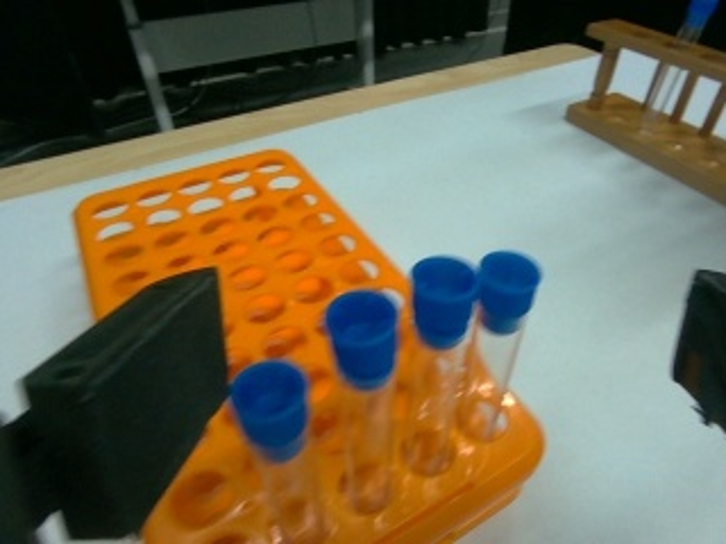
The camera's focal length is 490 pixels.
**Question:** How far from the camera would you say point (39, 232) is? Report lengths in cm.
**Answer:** 34.1 cm

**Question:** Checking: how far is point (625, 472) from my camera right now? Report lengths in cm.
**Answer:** 20.0 cm

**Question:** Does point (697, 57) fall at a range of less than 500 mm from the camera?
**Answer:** yes

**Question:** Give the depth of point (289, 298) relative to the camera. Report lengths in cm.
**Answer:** 21.7 cm

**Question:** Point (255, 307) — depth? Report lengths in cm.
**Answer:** 21.7 cm

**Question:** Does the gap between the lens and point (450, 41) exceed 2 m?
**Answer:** yes

